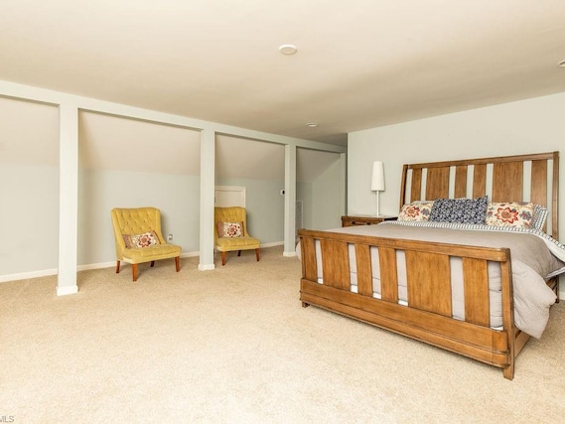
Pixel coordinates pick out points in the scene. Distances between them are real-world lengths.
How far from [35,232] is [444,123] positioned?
540cm

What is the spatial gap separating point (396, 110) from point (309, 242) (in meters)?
2.27

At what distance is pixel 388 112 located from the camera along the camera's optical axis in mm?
4239

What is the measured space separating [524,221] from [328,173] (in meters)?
4.52

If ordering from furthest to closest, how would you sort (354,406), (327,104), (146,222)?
(146,222)
(327,104)
(354,406)

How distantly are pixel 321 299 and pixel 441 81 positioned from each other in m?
2.31

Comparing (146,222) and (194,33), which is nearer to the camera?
(194,33)

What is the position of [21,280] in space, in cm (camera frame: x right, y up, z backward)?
(-315, -83, -407)

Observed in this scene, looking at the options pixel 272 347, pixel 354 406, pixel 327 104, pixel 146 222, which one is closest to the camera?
pixel 354 406

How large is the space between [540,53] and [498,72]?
40 centimetres

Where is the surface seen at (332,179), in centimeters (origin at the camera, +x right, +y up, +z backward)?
(109, 71, -727)

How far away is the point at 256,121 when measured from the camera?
15.5ft

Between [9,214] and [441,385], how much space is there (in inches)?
188

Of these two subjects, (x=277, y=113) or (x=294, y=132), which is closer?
(x=277, y=113)

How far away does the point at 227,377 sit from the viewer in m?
1.89

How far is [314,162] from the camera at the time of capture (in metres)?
6.93

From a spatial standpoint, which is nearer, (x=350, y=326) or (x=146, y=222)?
(x=350, y=326)

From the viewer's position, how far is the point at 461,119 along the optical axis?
4.16 meters

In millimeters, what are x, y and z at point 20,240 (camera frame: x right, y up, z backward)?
(-3208, -353, -4129)

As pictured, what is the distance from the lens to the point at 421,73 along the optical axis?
295 centimetres

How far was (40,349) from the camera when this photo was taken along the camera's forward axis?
2244 mm

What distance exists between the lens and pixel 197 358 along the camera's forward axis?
6.91 feet

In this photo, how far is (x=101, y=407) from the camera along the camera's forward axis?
163 centimetres
